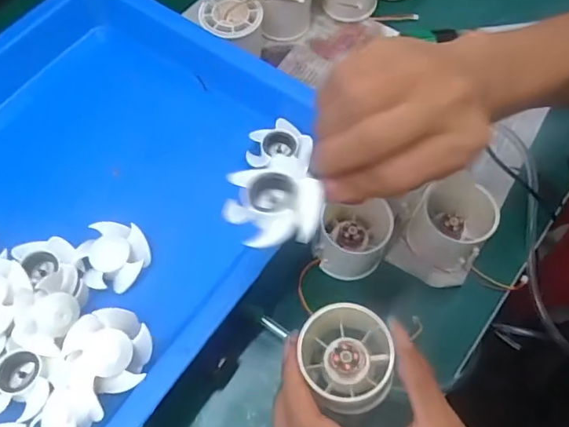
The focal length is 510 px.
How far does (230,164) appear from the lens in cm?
39.2

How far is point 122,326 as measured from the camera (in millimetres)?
275

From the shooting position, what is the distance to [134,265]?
307 mm

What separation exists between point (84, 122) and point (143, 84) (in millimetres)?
60

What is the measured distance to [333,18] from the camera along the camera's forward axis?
0.503 m

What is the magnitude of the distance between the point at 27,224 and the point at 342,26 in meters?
0.343

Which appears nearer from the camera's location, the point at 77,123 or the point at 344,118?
the point at 344,118

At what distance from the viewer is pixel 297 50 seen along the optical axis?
1.588 ft

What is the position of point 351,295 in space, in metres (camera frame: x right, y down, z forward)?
(0.050, 0.061, 0.387)

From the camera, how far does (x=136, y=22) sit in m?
0.384

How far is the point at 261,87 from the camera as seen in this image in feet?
1.176

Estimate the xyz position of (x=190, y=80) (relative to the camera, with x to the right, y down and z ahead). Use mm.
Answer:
(-73, -103, 386)

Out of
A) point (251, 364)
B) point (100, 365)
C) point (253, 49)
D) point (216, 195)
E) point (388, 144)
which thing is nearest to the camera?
point (388, 144)

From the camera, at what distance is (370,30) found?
50.3 cm

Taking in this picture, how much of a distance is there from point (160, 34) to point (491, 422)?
0.432 m

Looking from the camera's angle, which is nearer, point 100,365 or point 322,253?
point 100,365

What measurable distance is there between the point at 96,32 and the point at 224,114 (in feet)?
0.399

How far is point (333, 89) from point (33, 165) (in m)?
0.285

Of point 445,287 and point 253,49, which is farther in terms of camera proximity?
point 253,49

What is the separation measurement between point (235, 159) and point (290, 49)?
158 mm

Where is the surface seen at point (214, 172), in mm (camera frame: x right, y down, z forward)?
(-56, -33, 402)

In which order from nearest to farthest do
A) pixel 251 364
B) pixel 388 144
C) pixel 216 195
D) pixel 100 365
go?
pixel 388 144 < pixel 100 365 < pixel 251 364 < pixel 216 195

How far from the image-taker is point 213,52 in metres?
0.367
